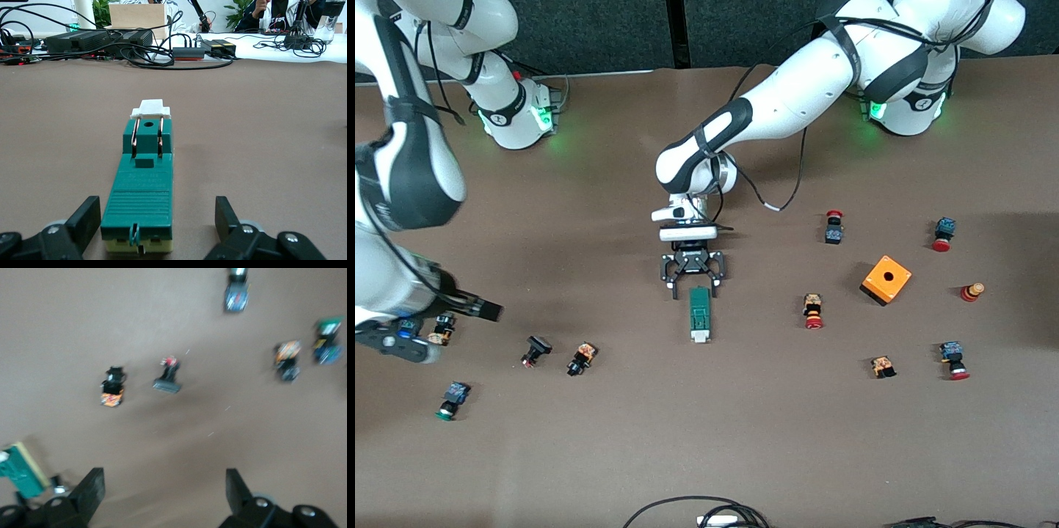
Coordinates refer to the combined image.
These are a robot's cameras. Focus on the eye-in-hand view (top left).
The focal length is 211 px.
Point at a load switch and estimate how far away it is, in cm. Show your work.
Position in the image: (142, 190)
Edge pixels: (115, 176), (173, 176)
Size in the image = 173 − 115 = 58 px
Real size ≈ 4.3 cm
Depth = focal length × real size ÷ size in the image = 211 × 4.3 ÷ 58 = 15.6 cm
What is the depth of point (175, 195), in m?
0.181
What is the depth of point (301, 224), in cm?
15.6
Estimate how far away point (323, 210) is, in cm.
16.6
